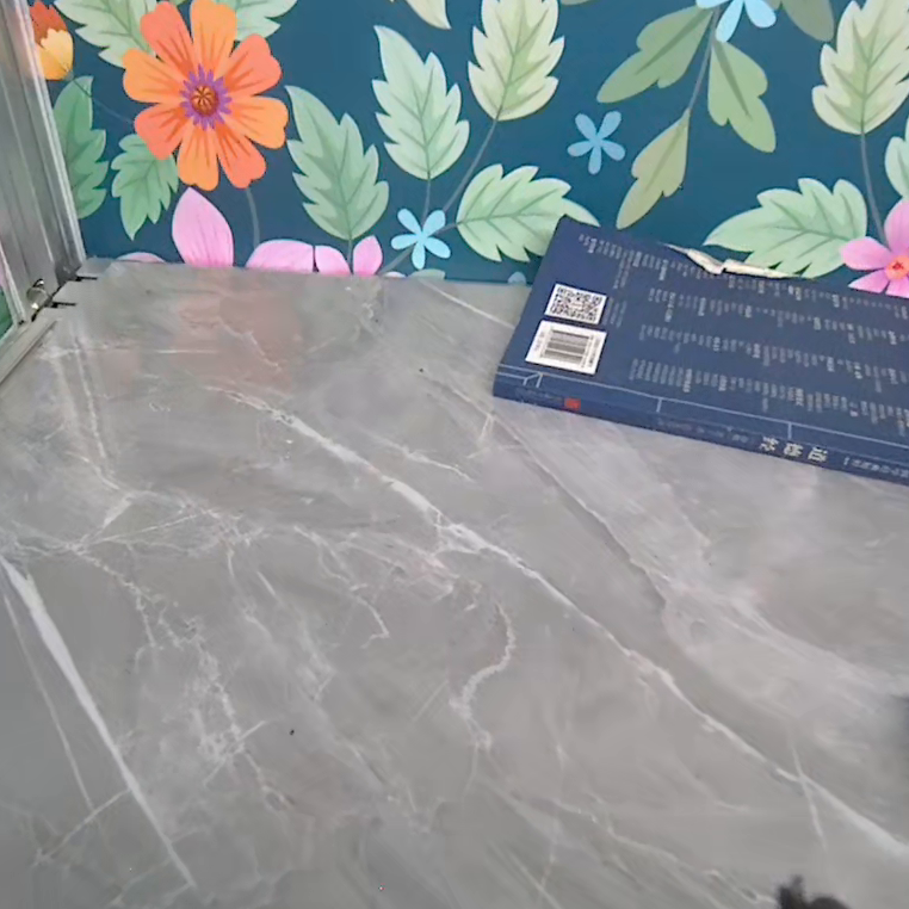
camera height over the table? The camera is at 0.191m.
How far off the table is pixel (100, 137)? It's 0.048m up.
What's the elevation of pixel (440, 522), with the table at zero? Its height is 0.000m.
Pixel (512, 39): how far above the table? It's 0.100m up.
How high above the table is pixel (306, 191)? Its height is 0.026m.
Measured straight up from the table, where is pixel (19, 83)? It's 0.075m up.
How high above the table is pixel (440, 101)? It's 0.072m up.
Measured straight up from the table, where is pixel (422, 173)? Its height is 0.038m.
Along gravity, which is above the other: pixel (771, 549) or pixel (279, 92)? Pixel (279, 92) is higher.
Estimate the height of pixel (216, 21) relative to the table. Its height is 0.103m.
